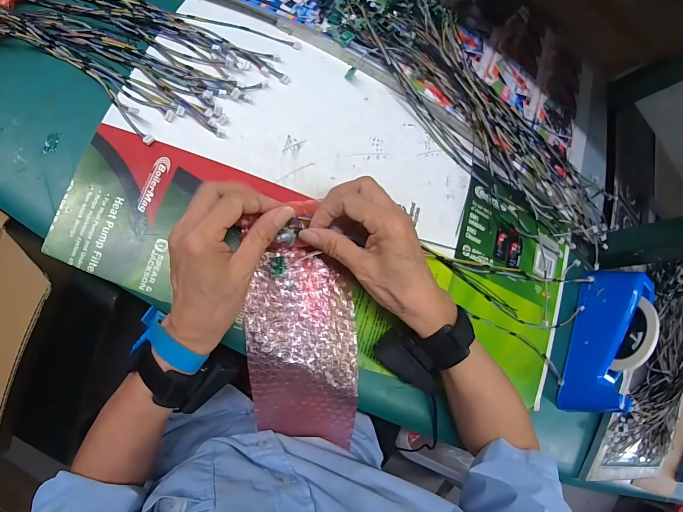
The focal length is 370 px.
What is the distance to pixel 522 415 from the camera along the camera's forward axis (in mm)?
314

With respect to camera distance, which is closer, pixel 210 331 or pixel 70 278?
pixel 210 331

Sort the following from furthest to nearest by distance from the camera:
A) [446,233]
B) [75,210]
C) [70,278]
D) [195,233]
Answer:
[70,278], [446,233], [75,210], [195,233]

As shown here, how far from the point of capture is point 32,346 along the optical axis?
0.44 metres

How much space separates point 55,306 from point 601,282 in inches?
32.99

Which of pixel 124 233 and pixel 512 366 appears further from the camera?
pixel 512 366

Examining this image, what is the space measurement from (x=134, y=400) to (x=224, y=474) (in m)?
0.09

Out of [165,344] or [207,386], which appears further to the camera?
[207,386]

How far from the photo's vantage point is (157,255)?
294 millimetres

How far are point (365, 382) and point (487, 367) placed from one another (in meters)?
0.12

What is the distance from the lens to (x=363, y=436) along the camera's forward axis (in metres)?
0.47

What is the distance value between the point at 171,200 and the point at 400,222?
0.657 feet

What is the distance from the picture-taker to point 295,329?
0.32m

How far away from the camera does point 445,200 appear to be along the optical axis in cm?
39.8

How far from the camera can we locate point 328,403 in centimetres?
33.7

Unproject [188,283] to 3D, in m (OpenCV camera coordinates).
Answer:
(-0.108, 0.019, 0.245)

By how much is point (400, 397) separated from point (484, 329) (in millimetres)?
126

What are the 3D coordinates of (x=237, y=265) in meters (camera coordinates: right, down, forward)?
(-0.076, 0.007, 0.263)

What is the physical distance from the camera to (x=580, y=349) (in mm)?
426

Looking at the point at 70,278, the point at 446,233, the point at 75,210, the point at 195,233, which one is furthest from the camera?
the point at 70,278

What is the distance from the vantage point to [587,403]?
1.286 feet

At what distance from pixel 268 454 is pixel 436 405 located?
178mm

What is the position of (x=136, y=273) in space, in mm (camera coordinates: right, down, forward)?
(-177, 13, 284)
